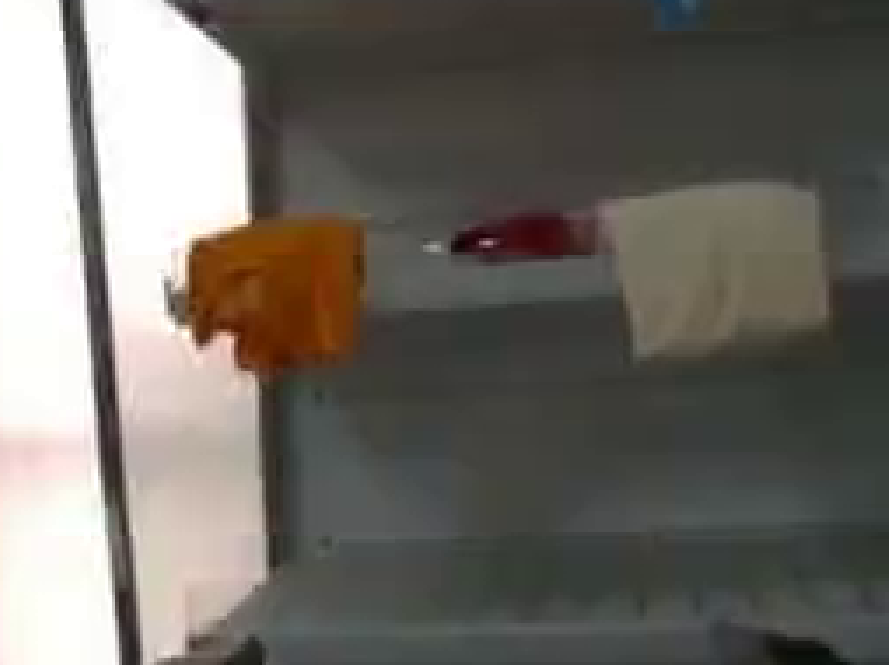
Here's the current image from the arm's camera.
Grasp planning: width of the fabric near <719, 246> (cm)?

19.1 centimetres wide.

